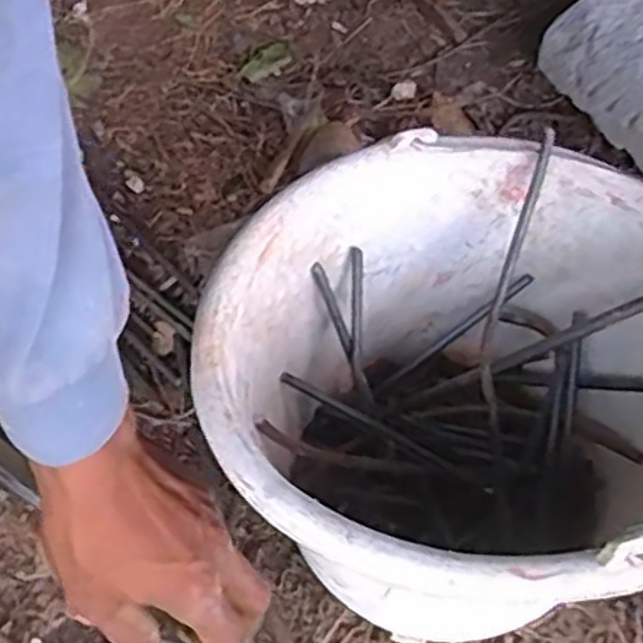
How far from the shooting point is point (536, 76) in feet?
2.48

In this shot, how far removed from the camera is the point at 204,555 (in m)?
0.39

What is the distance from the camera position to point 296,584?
1.701 feet

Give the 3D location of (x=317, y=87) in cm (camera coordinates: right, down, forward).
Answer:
(-0.3, -20.9, 74.2)

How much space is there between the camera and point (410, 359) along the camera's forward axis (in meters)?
0.59

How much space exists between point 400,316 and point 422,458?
0.10 meters

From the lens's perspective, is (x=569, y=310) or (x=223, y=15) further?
(x=223, y=15)

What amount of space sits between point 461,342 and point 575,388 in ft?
0.30

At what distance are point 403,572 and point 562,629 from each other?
22.9cm

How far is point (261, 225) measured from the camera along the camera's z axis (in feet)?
1.43

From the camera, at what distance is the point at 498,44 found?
2.592ft

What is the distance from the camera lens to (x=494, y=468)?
0.53 meters

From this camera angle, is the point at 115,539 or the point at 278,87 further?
the point at 278,87

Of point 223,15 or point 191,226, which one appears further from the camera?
point 223,15

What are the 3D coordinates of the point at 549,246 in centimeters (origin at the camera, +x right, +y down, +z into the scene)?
(13.9, -4.6, 51.0)

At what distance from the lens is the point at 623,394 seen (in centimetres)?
50.0

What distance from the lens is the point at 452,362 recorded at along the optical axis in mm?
597

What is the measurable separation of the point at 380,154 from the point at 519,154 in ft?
0.27

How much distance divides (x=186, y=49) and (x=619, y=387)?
0.50m

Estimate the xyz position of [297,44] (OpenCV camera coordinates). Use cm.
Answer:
(-2.2, -26.3, 78.5)

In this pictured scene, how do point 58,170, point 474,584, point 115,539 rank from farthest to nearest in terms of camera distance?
point 115,539, point 474,584, point 58,170

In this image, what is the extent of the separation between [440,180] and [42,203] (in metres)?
0.26

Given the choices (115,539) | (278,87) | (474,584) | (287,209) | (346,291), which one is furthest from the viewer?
(278,87)
